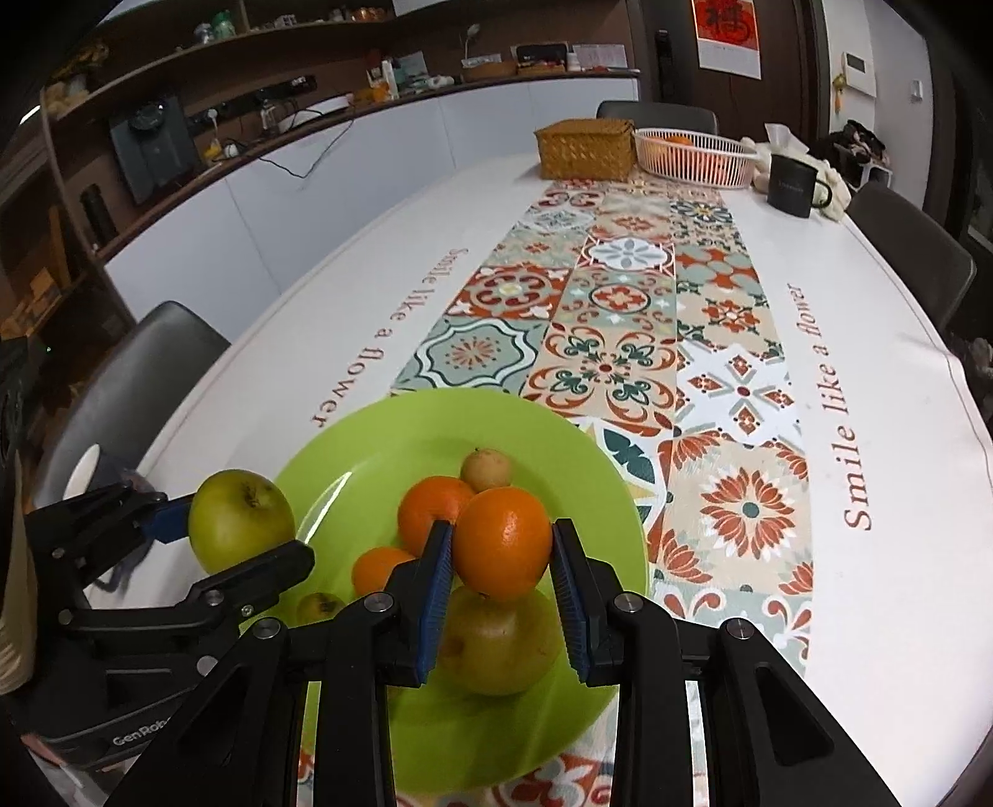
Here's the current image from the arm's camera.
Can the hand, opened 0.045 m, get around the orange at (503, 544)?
Yes
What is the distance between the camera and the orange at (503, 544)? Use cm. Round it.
10 cm
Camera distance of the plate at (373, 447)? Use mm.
222 mm
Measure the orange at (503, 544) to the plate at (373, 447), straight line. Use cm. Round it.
14 cm
